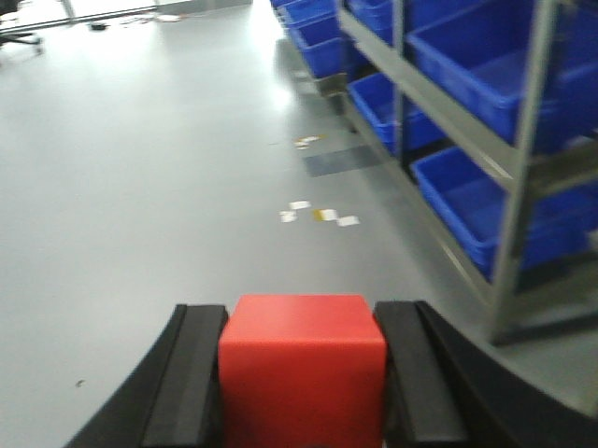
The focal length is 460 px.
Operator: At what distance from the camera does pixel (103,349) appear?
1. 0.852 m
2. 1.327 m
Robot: 2. 1.327 m
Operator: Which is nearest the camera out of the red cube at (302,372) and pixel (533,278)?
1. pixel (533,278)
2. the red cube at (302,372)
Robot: 2. the red cube at (302,372)
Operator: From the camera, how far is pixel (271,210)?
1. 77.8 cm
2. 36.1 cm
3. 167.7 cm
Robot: 3. 167.7 cm
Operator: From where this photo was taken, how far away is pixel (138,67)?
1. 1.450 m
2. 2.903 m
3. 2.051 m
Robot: 2. 2.903 m
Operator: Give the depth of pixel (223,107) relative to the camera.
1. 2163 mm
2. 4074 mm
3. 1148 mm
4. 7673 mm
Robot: 1. 2163 mm
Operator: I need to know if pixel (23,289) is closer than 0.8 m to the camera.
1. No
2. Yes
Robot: 1. No
